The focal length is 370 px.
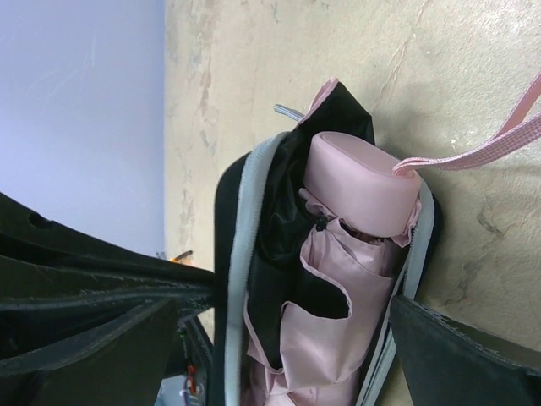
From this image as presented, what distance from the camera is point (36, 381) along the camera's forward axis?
0.07 metres

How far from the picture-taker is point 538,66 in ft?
0.38

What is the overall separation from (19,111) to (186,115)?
1.039 ft

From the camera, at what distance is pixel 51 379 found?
0.07m

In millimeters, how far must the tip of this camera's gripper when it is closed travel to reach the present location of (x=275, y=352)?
25

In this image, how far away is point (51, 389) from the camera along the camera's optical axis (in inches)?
2.69

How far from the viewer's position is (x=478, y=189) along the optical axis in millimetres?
135

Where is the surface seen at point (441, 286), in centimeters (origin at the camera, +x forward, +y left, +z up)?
(15.2, -7.3, -3.5)

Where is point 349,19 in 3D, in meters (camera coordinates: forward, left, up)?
(0.201, -0.044, 0.101)

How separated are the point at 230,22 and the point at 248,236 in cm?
30.4

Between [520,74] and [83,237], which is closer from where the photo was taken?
[520,74]

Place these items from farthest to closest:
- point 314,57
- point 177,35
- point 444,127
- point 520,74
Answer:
point 177,35 → point 314,57 → point 444,127 → point 520,74

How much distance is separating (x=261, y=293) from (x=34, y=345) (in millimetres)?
87

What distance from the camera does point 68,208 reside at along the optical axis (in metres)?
0.70

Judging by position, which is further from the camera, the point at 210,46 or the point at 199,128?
the point at 199,128

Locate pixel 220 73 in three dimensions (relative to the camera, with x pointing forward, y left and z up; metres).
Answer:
(0.405, 0.055, 0.142)

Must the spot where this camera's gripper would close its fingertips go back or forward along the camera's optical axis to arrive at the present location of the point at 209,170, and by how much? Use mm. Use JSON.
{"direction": "forward", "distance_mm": 311}

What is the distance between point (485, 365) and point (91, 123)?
2.432 ft

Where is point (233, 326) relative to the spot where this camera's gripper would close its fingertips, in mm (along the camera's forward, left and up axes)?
(1, 19, -11)

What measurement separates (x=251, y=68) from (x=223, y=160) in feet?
0.36

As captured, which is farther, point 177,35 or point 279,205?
point 177,35

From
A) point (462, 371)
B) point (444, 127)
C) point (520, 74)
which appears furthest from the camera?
point (444, 127)

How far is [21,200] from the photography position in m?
0.67

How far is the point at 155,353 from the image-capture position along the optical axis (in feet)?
0.39

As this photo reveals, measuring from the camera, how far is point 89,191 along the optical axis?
71.3 cm

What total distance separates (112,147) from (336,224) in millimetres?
670

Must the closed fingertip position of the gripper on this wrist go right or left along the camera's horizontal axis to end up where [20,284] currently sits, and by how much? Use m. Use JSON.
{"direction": "left", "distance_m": 0.085}
